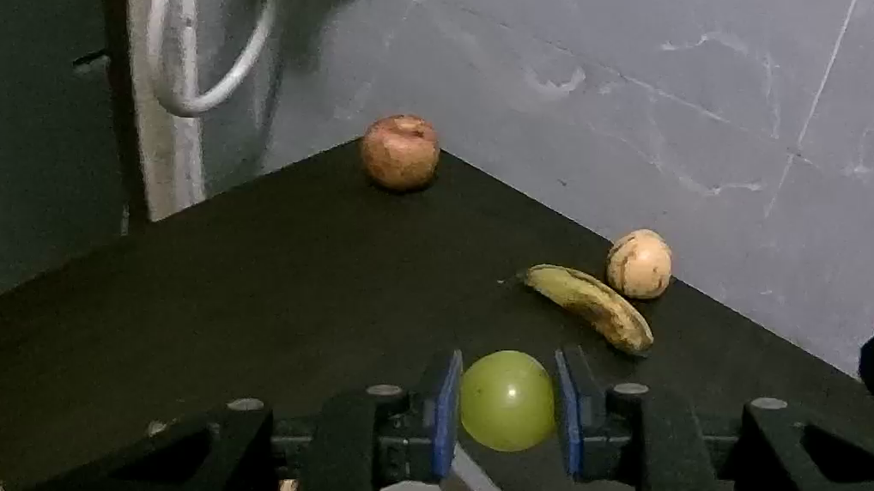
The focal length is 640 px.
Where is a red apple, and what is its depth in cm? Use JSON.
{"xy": [400, 152], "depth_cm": 51.8}
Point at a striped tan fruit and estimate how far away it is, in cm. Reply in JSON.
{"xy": [639, 263], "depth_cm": 46.7}
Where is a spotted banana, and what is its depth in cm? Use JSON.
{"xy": [591, 306], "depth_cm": 44.0}
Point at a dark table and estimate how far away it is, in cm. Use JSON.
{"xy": [227, 302], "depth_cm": 39.7}
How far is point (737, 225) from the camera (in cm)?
48.1
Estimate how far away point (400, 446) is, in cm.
10.4
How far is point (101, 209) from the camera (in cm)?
105.0
